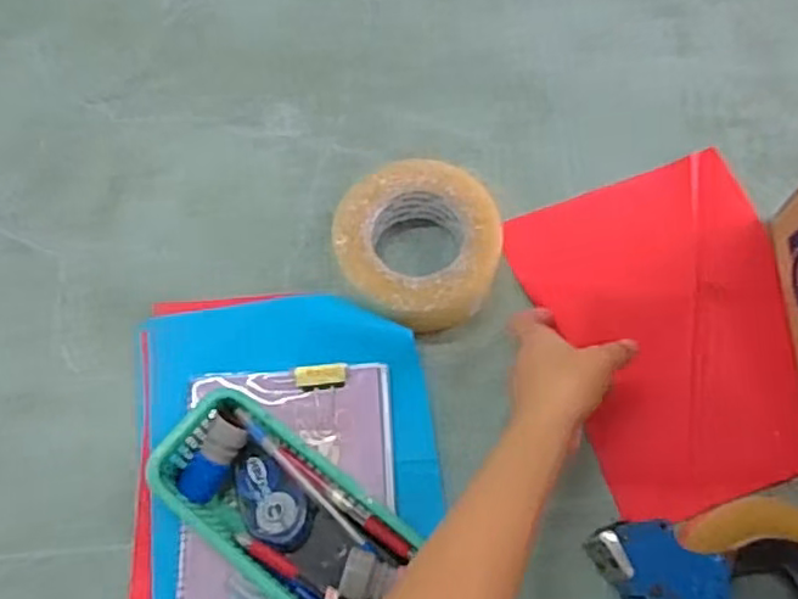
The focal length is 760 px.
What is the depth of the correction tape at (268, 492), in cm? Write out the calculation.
Edge pixels: (234, 466), (305, 541)
Actual span ≈ 7.1 cm
Span in the image = √((305 − 234)² + (541 − 466)²) = 103 px
Depth = focal length × actual span ÷ span in the image = 760 × 7.1 ÷ 103 = 52.4 cm
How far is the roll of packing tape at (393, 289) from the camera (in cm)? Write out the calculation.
Edge pixels: (419, 158), (419, 334)
Actual span ≈ 14.1 cm
Span in the image = 334 − 158 = 176 px
Depth = focal length × actual span ÷ span in the image = 760 × 14.1 ÷ 176 = 60.9 cm
